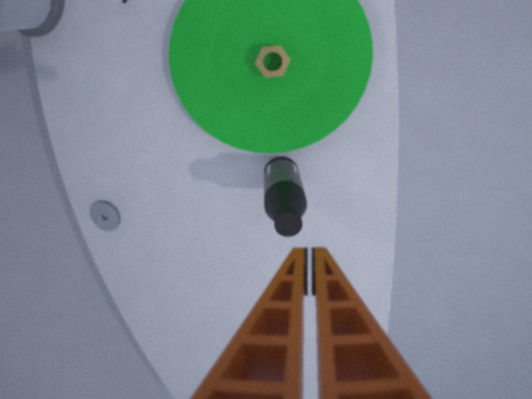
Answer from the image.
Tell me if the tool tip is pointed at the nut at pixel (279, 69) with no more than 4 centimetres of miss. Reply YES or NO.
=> NO
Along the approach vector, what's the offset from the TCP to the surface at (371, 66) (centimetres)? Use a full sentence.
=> The forward offset of the surface at (371, 66) from the gripper's fingertips along the tool axis is 33.9 centimetres.
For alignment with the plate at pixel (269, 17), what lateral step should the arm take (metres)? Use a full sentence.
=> In the left-right direction, the plate at pixel (269, 17) is displaced from the claw by 0.050 metres to the left.
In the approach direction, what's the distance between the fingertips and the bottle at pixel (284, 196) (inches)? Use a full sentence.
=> Measured along the approach axis, the fingertips are short of the bottle at pixel (284, 196) by 9.5 inches.
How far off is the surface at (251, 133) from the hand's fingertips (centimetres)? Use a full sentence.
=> Measured at the fingertips, my distance to the surface at (251, 133) is 34.2 centimetres.
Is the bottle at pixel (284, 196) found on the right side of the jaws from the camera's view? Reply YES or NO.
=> NO
